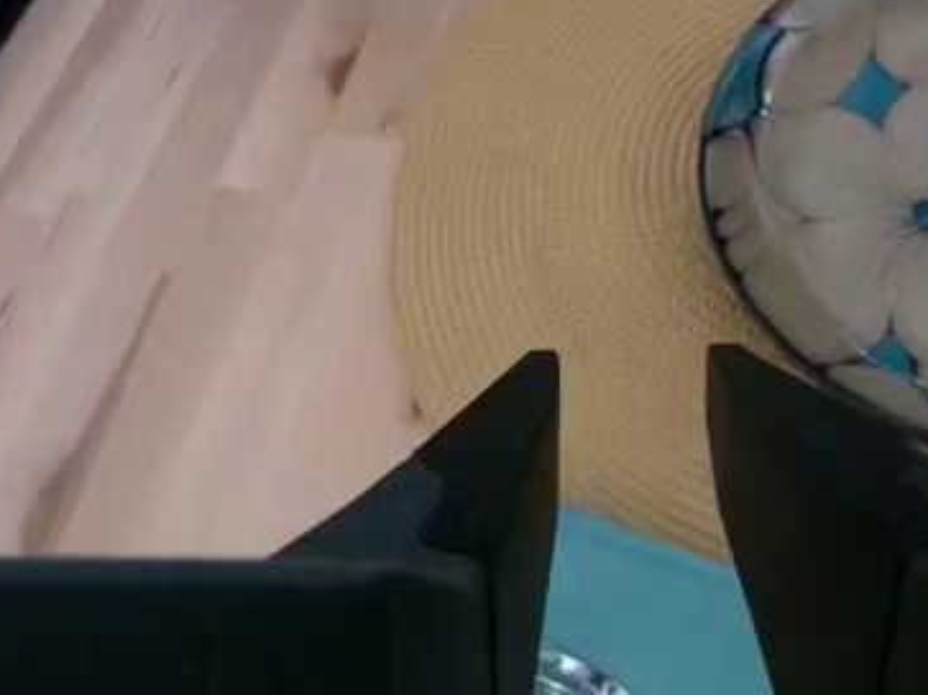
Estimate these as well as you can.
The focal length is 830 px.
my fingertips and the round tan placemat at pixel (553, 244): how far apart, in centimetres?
22.6
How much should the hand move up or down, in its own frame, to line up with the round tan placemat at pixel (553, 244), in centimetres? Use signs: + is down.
5.9
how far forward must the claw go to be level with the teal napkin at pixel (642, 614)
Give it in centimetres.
10.4
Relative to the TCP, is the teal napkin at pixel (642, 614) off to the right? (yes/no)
yes
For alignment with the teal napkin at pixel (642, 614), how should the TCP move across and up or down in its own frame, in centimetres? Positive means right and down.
[1.6, 13.9]
